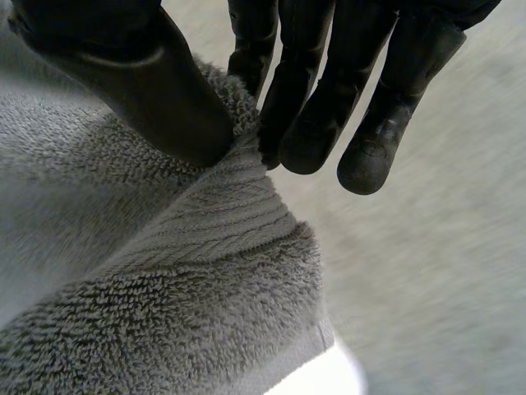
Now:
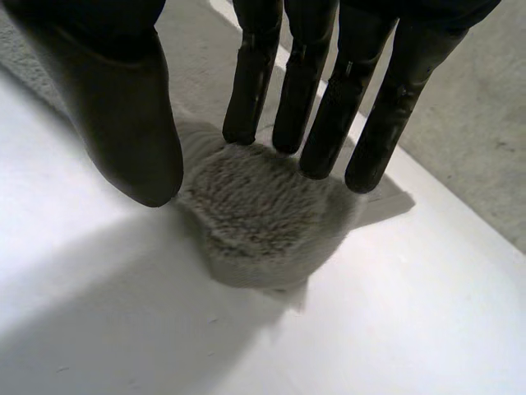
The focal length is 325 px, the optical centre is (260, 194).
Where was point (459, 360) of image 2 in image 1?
out of view
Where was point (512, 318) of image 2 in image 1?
out of view
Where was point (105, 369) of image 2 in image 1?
out of view
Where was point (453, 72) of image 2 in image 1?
[308, 202]
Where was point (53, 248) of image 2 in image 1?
out of view
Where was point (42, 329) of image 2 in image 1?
out of view
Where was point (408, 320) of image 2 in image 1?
out of view
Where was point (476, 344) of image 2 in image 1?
out of view
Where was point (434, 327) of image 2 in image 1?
out of view
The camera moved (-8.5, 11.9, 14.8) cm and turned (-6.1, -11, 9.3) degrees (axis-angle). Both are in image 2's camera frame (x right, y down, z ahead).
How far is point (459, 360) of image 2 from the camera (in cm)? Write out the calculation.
Match in image 1: out of view, so can't triangulate
Depth by eye ≈ 35.2 cm
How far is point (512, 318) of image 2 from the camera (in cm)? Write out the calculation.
Match in image 1: out of view, so can't triangulate
Depth by eye ≈ 43.1 cm
